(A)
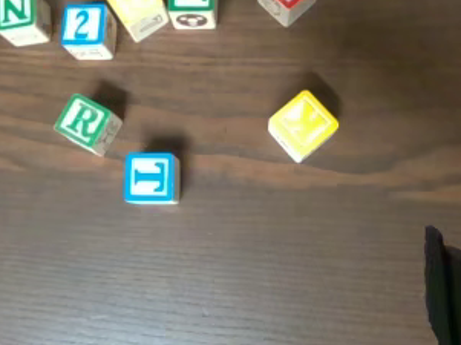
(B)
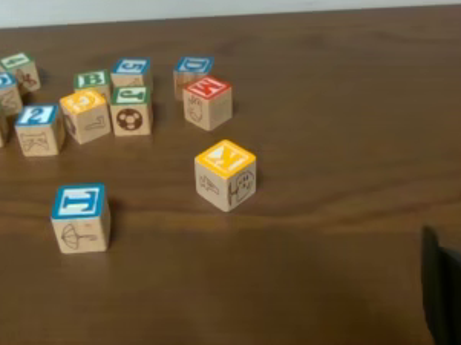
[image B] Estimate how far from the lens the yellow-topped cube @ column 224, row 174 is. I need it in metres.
0.317 metres

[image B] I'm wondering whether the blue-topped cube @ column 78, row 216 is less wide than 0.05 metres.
Yes

